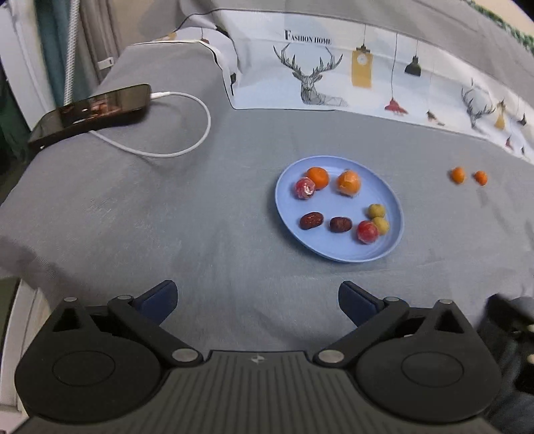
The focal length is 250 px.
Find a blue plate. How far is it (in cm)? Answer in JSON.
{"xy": [343, 247], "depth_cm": 32.5}
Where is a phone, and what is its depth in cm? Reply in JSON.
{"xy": [125, 106], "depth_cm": 22.3}
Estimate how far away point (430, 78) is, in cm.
52.2
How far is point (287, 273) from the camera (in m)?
0.305
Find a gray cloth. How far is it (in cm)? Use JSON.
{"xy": [97, 222], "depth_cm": 17.3}
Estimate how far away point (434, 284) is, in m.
0.292
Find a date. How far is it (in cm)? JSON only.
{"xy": [310, 220], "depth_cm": 33.3}
